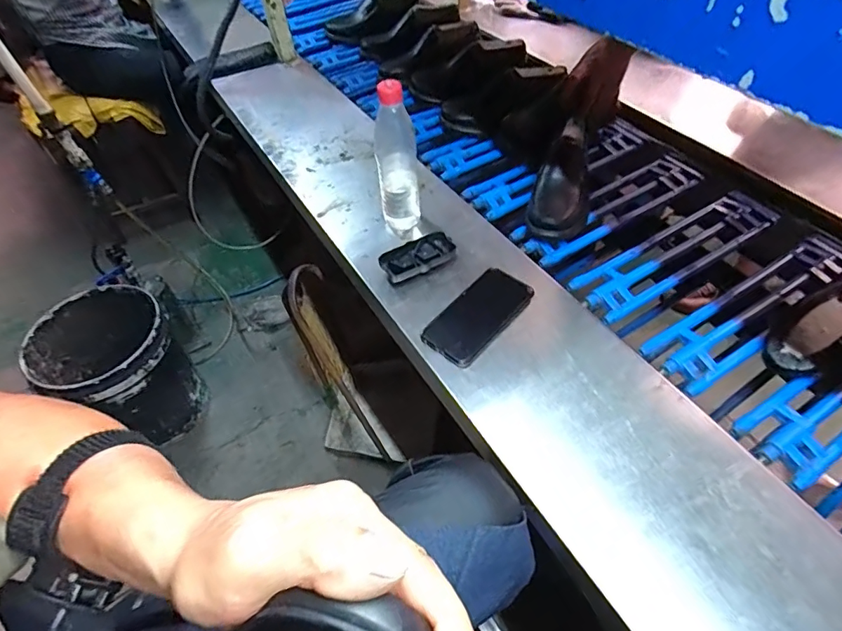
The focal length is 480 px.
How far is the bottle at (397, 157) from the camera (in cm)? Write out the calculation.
Edge pixels: (389, 79), (401, 235)
Real size across the view ≈ 22.7 cm
Apparent size = sqrt((401 - 389)^2 + (235 - 79)^2) = 156 px
Depth = focal length * real size / apparent size = 480 * 22.7 / 156 = 69.8 cm
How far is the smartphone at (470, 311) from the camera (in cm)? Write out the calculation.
Edge pixels: (515, 278), (440, 354)
Real size across the view ≈ 14.5 cm
Apparent size = sqrt((515 - 440)^2 + (354 - 278)^2) = 107 px
Depth = focal length * real size / apparent size = 480 * 14.5 / 107 = 65.0 cm
